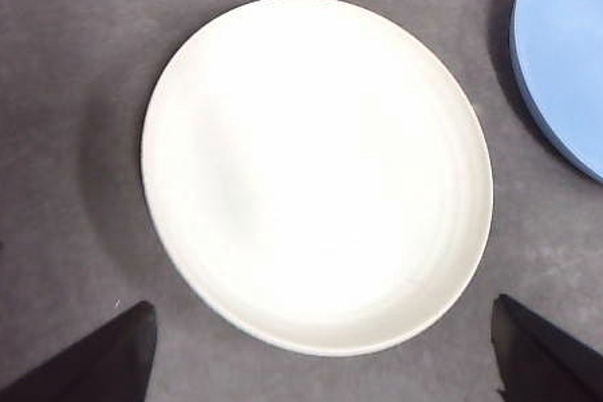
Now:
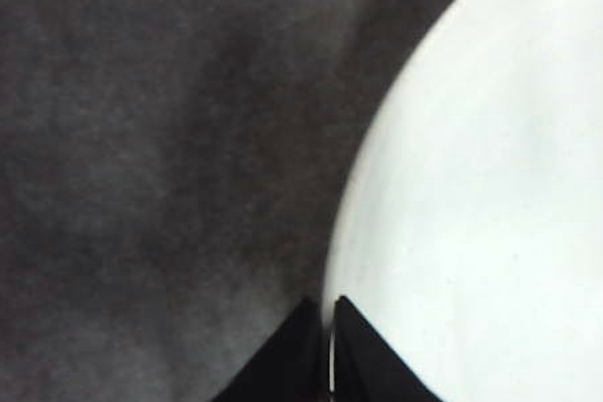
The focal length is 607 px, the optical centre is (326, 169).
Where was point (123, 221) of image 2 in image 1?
[75, 144]
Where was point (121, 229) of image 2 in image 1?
[74, 148]
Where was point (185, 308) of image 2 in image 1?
[104, 180]
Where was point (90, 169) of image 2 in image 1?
[60, 124]
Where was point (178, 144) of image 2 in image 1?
[97, 114]
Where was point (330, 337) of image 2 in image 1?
on the gripper
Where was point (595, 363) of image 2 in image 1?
[301, 197]
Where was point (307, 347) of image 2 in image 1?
on the gripper
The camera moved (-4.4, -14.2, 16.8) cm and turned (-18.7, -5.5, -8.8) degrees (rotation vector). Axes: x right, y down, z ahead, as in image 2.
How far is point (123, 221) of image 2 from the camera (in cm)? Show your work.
Same point in image 1: (75, 144)
Lens distortion: small
Without the rotation = (75, 144) rotated by (18.7, 5.5, 8.8) degrees = (147, -96)
Parallax in y = -96 - 221 = -317 px
Pixels from centre = -96 - 169 = -265 px
Depth = (focal length * move down - pixels from centre * move ahead) / parallax = (607 * (-14.2) - (-265) * 16.8) / (-317) = (-8619.4 - (-4452)) / (-317) = -4167.4 / (-317) = 13.1 cm
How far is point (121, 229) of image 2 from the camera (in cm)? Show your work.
Same point in image 1: (74, 148)
Lens distortion: small
Without the rotation = (74, 148) rotated by (18.7, 5.5, 8.8) degrees = (146, -92)
Parallax in y = -92 - 229 = -321 px
Pixels from centre = -92 - 169 = -261 px
Depth = (focal length * move down - pixels from centre * move ahead) / parallax = (607 * (-14.2) - (-261) * 16.8) / (-321) = (-8619.4 - (-4384.8)) / (-321) = -4234.6 / (-321) = 13.2 cm
